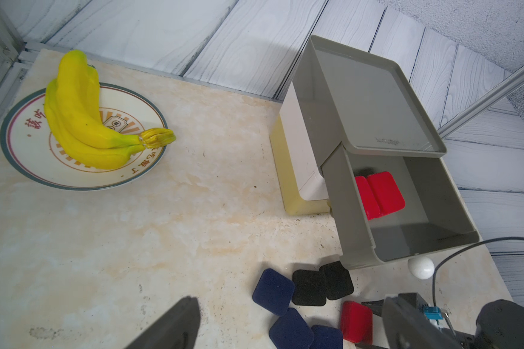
1. The plate at x=142, y=113, left of the hand or right of it?
Going by the photo, left.
2. What's the approach-axis offset to the plate at x=142, y=113 from the fingertips?
322 mm from the fingertips.
